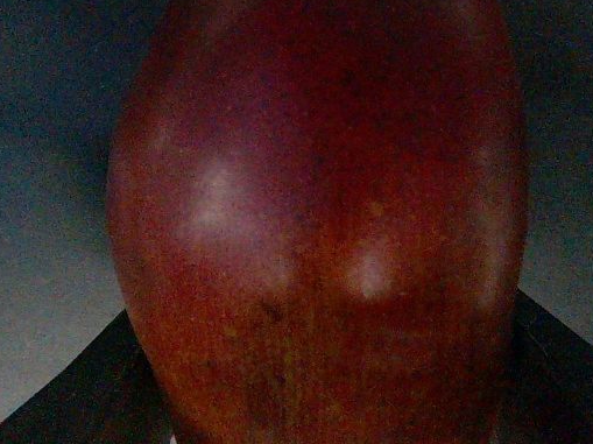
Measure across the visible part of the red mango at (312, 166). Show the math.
Physical size ~ 6.4 cm
Edges: (110, 166), (526, 166)
Size in the image = 526 - 110 = 416 px
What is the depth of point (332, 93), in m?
0.061
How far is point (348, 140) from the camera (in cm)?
6.1
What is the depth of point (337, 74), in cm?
6.1
